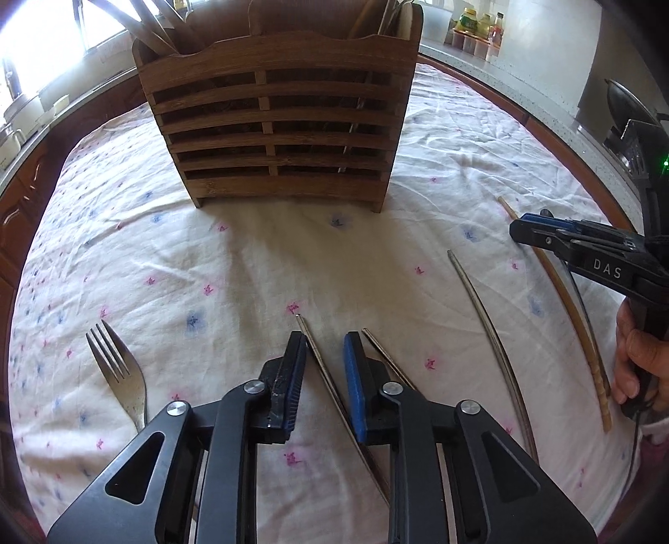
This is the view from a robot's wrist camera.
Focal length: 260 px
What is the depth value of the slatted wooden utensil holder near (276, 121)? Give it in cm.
About 12.2 cm.

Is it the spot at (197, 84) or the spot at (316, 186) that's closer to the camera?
The spot at (197, 84).

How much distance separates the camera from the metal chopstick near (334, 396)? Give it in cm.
About 11.3 cm.

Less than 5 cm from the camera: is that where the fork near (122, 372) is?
No.

